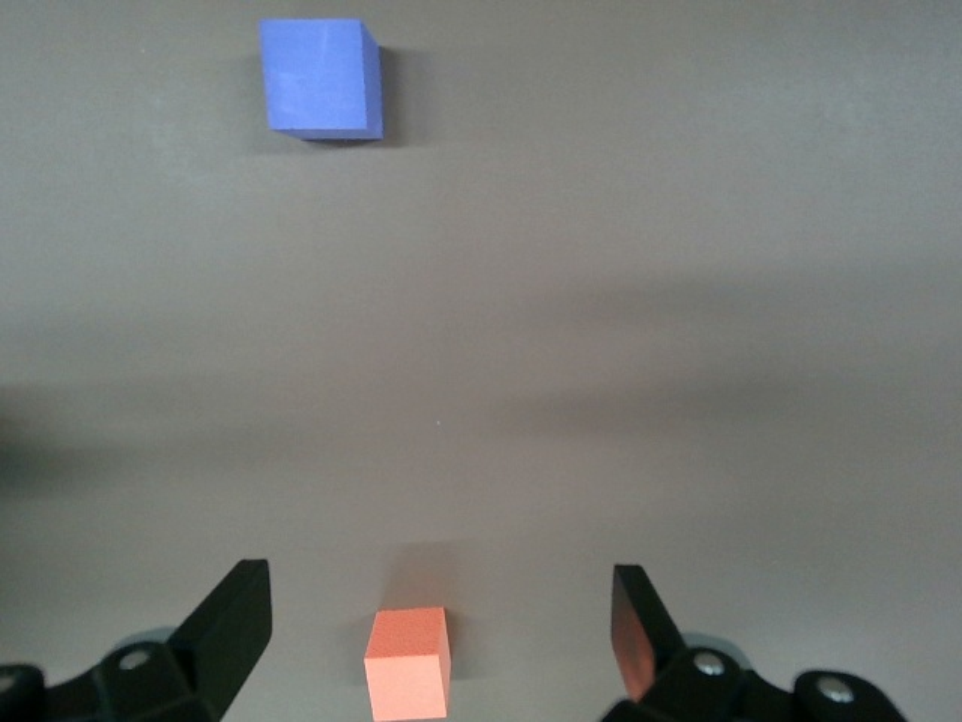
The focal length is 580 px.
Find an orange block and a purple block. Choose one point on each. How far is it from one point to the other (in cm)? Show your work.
Orange block: at (409, 662), depth ≈ 46.4 cm
Purple block: at (319, 80), depth ≈ 34.1 cm
Gap in the image plane ≈ 40.8 cm
Depth gap = 46.4 − 34.1 = 12.3 cm
Distance = √(gap in the image plane² + depth gap²) = √(40.8² + 12.3²) = 42.6 cm
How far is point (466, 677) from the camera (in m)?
0.539
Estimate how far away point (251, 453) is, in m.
0.473
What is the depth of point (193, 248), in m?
0.428
